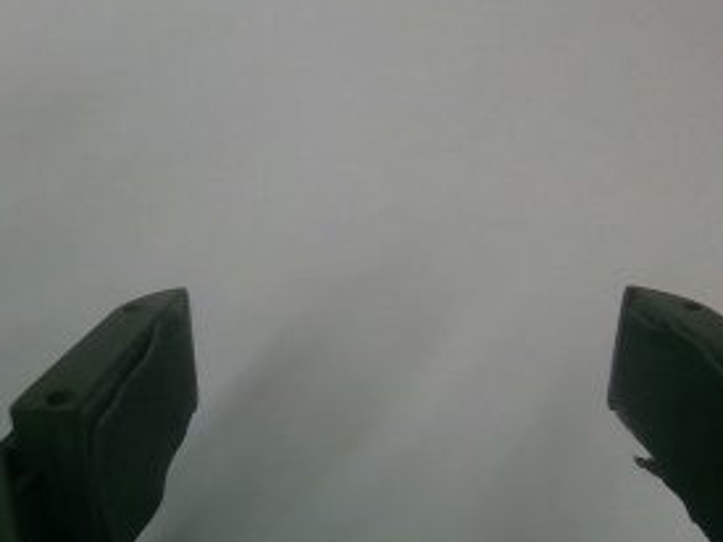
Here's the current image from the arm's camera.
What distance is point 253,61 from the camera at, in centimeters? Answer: Estimated at 17 centimeters.
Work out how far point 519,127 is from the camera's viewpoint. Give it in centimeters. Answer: Close to 19 centimeters.
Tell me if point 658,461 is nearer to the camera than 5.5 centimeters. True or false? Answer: False.
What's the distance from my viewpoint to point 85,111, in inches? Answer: It's about 6 inches away.
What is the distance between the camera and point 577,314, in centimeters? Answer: It's 16 centimeters away.
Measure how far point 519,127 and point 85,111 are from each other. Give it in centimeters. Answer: I'd say 13 centimeters.
